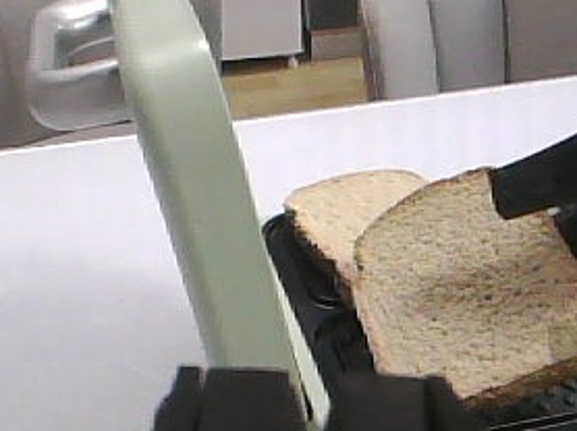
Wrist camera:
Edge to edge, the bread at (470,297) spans 10 centimeters.
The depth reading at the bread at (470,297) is 47 centimeters.
